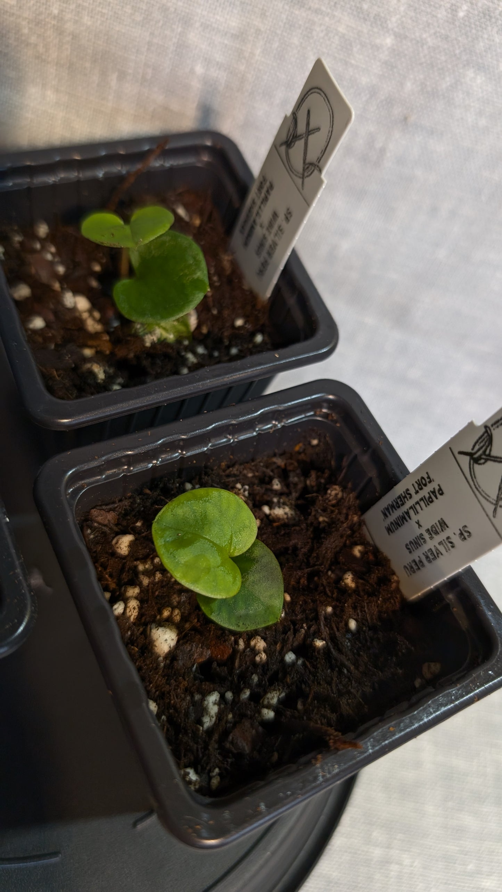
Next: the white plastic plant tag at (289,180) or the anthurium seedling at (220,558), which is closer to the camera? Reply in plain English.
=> For the white plastic plant tag at (289,180) versus the anthurium seedling at (220,558), closer to the camera is the anthurium seedling.
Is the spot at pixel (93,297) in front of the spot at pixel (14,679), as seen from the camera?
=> no
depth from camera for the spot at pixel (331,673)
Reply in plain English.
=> Along the camera's viewing axis, the spot at pixel (331,673) is 0.169 metres out.
